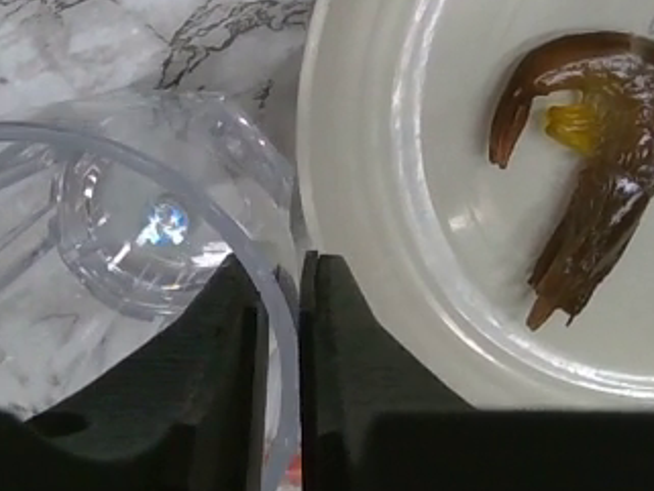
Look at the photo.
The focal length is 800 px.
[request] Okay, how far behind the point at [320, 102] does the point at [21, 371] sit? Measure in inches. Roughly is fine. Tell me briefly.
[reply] Approximately 2 inches.
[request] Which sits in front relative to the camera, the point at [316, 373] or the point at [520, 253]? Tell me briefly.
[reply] The point at [316, 373] is nearer.
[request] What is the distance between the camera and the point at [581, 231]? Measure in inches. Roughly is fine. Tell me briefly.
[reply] It's about 8 inches away.
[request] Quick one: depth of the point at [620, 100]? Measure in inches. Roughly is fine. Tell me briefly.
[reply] The depth is 7 inches.
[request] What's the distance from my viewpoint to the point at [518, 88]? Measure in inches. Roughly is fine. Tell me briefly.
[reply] Close to 7 inches.
